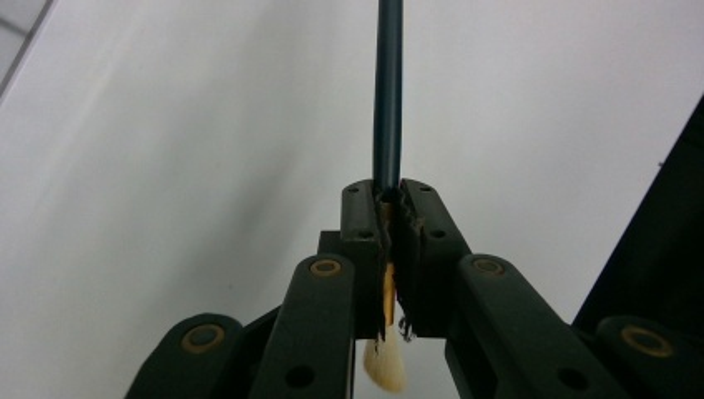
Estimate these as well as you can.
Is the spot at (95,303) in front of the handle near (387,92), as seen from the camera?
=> No
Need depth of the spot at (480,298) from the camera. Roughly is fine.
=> ~6 cm
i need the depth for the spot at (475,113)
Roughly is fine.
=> ~19 cm
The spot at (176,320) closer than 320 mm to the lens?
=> Yes
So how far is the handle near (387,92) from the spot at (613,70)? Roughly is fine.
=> ~18 cm
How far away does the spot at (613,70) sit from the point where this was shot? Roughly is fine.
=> ~20 cm
